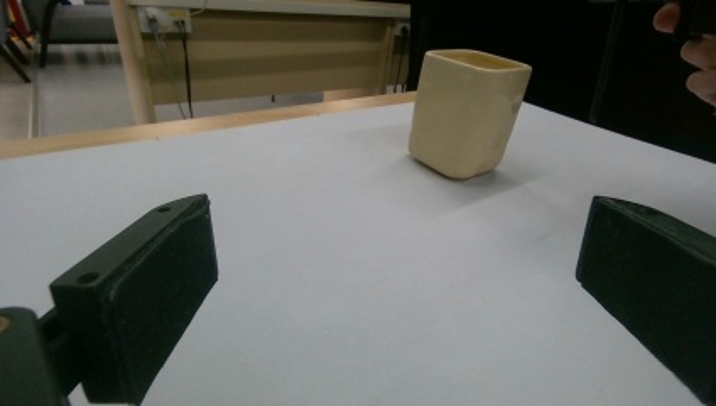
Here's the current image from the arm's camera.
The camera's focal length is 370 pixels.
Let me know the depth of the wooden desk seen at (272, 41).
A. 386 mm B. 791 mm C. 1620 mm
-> C.
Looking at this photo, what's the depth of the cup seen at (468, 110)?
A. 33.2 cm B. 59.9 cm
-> A.
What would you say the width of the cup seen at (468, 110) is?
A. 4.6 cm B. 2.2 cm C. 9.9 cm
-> C.
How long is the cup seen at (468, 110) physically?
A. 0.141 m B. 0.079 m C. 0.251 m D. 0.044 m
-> A.
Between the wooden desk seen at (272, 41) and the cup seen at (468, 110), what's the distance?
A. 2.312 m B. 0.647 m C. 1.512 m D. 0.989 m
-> C.
